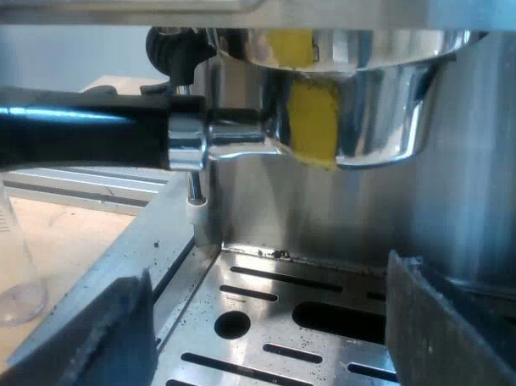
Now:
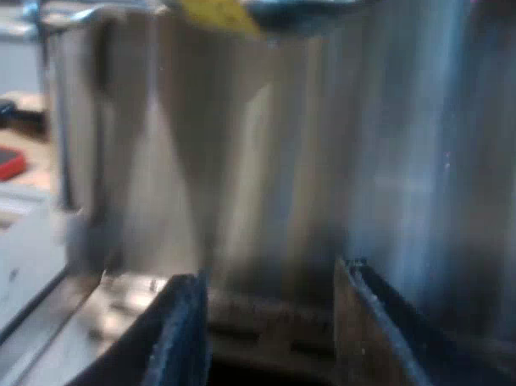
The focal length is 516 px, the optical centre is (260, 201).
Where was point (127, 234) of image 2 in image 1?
[239, 215]
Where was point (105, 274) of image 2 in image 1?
[223, 246]
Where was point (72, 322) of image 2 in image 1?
[207, 279]
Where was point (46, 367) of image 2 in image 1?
[196, 310]
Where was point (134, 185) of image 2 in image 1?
[244, 182]
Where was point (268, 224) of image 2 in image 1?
[343, 209]
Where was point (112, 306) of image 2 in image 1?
[232, 267]
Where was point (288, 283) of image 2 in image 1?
[360, 251]
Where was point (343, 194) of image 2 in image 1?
[400, 187]
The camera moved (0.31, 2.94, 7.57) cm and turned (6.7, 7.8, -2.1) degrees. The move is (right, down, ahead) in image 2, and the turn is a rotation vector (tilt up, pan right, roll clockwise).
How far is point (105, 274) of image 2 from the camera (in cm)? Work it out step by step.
Match in image 1: (223, 246)
Lens distortion: small
Without the rotation = (223, 246) rotated by (-6.7, -7.8, 2.1) degrees = (147, 307)
Disparity in x = 147 − 105 = 42 px
Pixels from centre = 147 − 260 = -113 px
Depth = (focal length × move right − pixels from centre × move ahead) ÷ disparity = (516 × 0.31 − (-113) × 7.57) ÷ 42 = (159.96 − (-855.41)) ÷ 42 = 1015.37 ÷ 42 = 24.2 cm
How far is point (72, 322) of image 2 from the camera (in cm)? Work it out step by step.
Match in image 1: (207, 279)
Lens distortion: small
Without the rotation = (207, 279) rotated by (-6.7, -7.8, 2.1) degrees = (128, 341)
Disparity in x = 128 − 72 = 56 px
Pixels from centre = 128 − 260 = -132 px
Depth = (focal length × move right − pixels from centre × move ahead) ÷ disparity = (516 × 0.31 − (-132) × 7.57) ÷ 56 = (159.96 − (-999.24)) ÷ 56 = 1159.2 ÷ 56 = 20.7 cm
